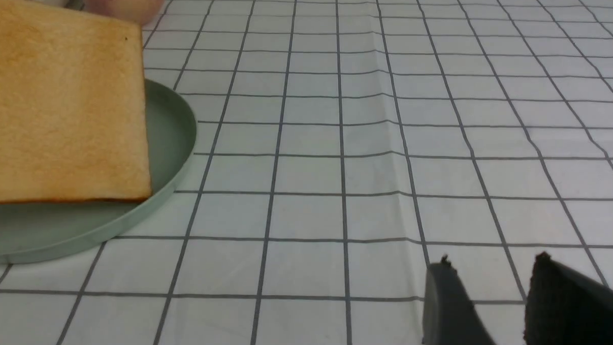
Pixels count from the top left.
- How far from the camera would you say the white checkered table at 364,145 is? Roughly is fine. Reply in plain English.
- The z-distance from the camera to the white checkered table at 364,145 is 346 mm.
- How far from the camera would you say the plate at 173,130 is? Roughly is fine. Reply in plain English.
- The z-distance from the camera to the plate at 173,130 is 349 mm.
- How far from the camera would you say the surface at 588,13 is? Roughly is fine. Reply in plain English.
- The z-distance from the camera to the surface at 588,13 is 503 mm.
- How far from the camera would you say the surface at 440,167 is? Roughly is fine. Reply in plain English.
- The z-distance from the camera to the surface at 440,167 is 327 mm.
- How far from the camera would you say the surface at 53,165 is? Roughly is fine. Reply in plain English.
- The z-distance from the camera to the surface at 53,165 is 278 mm.
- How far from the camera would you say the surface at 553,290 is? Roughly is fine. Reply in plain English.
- The z-distance from the camera to the surface at 553,290 is 96 mm.
